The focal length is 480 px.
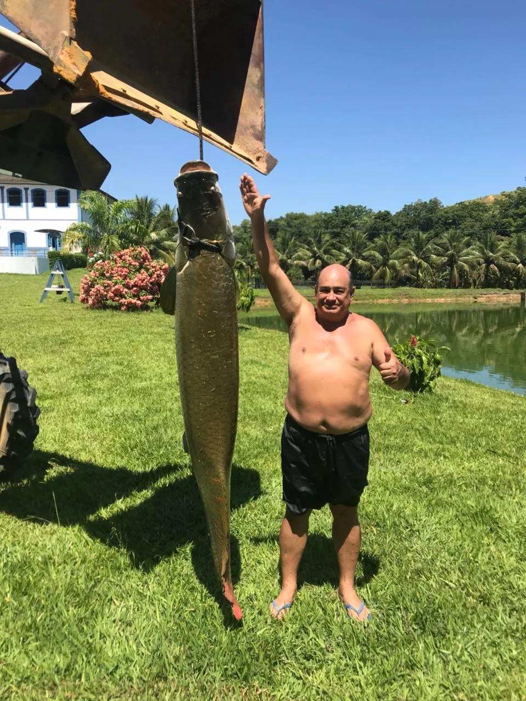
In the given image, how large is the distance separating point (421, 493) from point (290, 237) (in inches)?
2480

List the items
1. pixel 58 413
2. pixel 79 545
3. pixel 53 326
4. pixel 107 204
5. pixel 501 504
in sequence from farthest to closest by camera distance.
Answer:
1. pixel 107 204
2. pixel 53 326
3. pixel 58 413
4. pixel 501 504
5. pixel 79 545

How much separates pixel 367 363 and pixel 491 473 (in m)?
3.07

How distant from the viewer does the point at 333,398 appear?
2787mm

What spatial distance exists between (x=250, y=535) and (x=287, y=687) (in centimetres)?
136

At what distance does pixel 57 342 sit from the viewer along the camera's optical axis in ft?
37.5

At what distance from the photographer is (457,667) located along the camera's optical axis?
8.32 feet

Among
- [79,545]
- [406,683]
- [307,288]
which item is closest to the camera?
[406,683]

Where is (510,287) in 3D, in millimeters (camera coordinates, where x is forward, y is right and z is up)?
(63438, 32948, 8429)

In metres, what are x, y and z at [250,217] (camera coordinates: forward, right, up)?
(2.77, -0.07, 0.77)

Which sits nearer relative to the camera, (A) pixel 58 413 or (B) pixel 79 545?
(B) pixel 79 545

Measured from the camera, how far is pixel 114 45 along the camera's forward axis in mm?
2355

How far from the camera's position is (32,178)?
374 centimetres

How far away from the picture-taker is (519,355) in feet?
60.4

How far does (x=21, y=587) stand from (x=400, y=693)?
2.30 metres

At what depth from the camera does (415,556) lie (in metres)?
3.48

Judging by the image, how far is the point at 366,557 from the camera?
3498 millimetres

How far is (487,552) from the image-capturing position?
3523 mm

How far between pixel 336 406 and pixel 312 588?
1292mm

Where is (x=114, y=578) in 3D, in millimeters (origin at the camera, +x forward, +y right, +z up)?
(3102, -965, -1486)

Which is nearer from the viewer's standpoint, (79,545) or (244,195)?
(244,195)

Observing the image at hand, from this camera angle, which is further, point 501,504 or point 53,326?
point 53,326

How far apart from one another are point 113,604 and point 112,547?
1.99 feet
